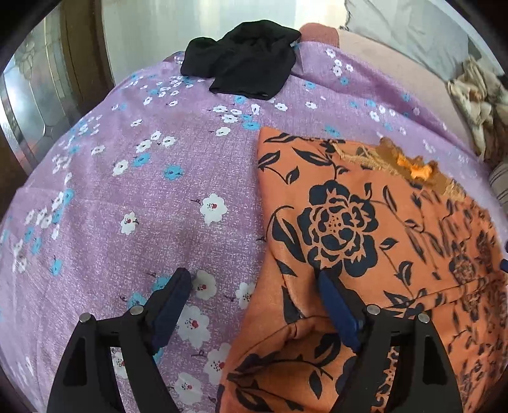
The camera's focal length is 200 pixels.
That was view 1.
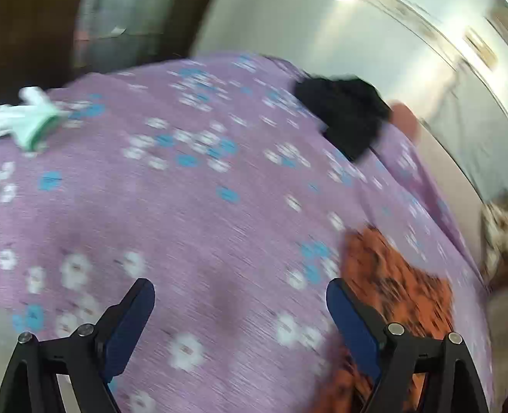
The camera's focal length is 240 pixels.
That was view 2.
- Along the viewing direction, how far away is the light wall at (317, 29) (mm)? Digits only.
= 704
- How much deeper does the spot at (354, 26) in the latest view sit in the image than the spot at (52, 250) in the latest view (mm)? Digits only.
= 512
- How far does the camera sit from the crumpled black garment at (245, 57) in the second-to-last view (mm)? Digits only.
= 277
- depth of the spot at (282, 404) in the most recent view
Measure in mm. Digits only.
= 128
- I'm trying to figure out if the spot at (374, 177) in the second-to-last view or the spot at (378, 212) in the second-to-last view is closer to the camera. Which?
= spot at (378, 212) in the second-to-last view
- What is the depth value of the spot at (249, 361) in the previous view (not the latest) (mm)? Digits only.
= 80
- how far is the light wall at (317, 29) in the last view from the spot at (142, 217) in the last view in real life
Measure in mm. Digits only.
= 934
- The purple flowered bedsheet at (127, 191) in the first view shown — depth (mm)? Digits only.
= 152
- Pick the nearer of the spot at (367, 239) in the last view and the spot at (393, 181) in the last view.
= spot at (367, 239) in the last view
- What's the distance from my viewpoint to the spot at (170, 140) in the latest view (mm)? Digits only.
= 251
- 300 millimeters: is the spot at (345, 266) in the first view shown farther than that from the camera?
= no
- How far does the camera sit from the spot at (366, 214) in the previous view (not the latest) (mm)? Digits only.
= 138
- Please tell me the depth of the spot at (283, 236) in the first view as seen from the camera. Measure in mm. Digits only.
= 120
